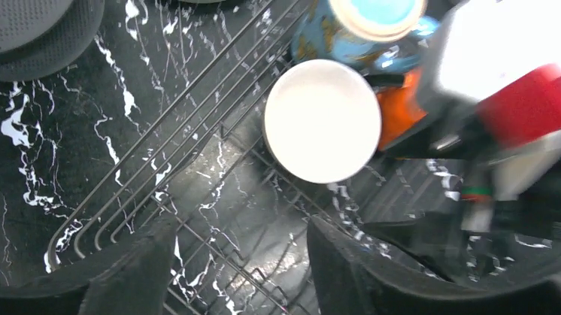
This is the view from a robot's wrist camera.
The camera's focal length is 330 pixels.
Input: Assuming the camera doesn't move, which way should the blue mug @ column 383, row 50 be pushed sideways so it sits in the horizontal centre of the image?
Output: left
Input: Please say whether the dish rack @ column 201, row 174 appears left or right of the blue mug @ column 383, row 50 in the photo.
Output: left
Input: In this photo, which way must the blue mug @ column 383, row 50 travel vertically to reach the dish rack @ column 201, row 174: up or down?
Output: down
